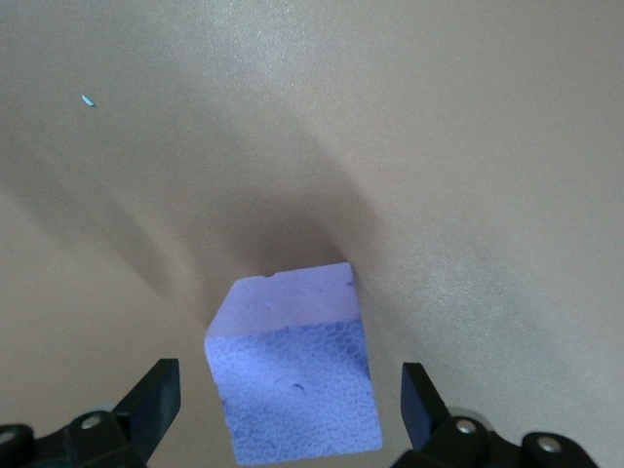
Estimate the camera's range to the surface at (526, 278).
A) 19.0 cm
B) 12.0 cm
A
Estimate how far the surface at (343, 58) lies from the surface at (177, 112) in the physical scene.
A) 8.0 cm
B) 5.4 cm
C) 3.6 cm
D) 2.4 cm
A
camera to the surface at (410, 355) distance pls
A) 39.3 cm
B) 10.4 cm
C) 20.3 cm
C
